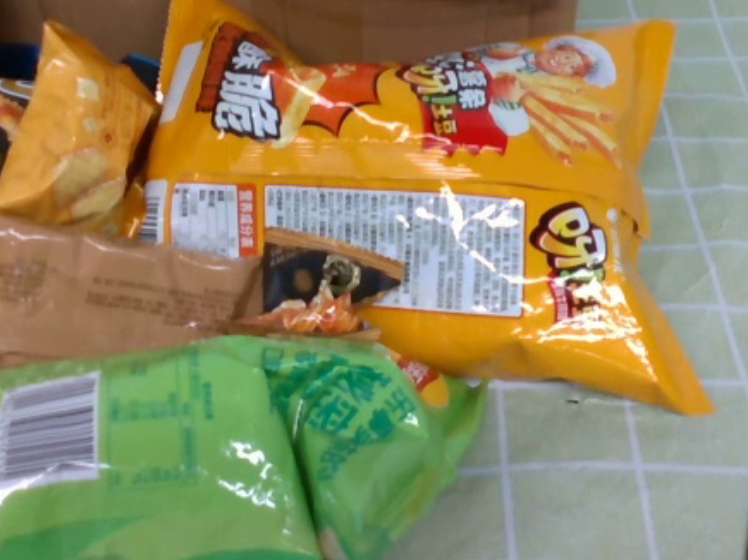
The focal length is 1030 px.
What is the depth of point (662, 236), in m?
0.48
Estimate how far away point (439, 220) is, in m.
0.39
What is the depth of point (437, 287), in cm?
38.4
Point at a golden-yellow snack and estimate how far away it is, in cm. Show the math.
Position in the image: (480, 167)
Edge pixels: (148, 170), (646, 215)
Size in pixels = sqrt((646 - 148)^2 + (215 - 170)^2) = 500 px
True size ≈ 20.6 cm
Distance = focal length * true size / size in pixels = 1030 * 20.6 / 500 = 42.4 cm
